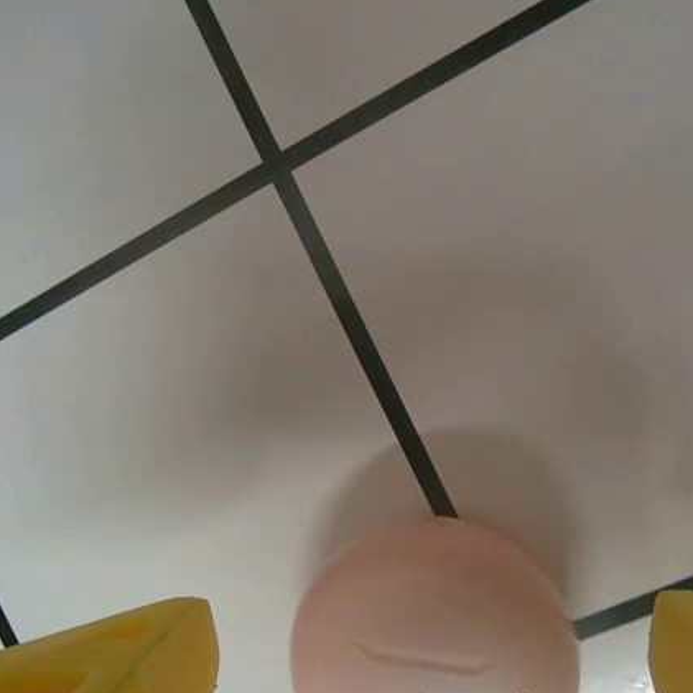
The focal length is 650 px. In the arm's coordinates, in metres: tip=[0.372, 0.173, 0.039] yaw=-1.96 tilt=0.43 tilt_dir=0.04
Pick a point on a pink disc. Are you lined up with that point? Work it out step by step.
Pink disc: at (435, 652)
Where the gripper would land: (441, 605)
Error right in the image ≈ -0.002 m
Error up in the image ≈ -0.008 m
Image right, in the arm's axes = (cos(yaw), sin(yaw)) = (cos(-1.96), sin(-1.96)) = (-0.379, -0.925)
Image up, in the arm's axes = (-sin(yaw), cos(yaw)) = (0.925, -0.379)
Move = error right · image right + error up · image up = -0.002 · (-0.379, -0.925) + (-0.008) · (0.925, -0.379) = (-0.007, 0.005) m
Target = tip + move = (0.372, 0.173) + (-0.007, 0.005) = (0.365, 0.178) m
Distance to move = √((-0.007)² + 0.005²) = 0.009 m
Lined up (within 0.02 m)? 0.009 < 0.02, so yes
